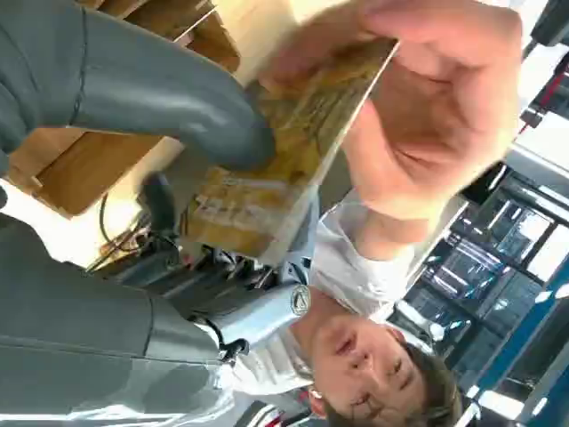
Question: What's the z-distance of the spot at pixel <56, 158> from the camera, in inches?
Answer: About 12 in from the camera.

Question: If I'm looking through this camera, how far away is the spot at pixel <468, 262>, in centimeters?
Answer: I'd estimate 496 cm.

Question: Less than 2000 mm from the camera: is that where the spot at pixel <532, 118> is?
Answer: No.

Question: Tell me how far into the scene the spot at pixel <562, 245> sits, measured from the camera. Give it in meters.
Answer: About 4.60 m.

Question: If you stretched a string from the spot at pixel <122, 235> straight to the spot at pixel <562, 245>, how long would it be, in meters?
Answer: Looks like 5.37 m.

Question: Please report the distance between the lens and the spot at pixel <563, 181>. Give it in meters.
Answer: Close to 4.55 m.

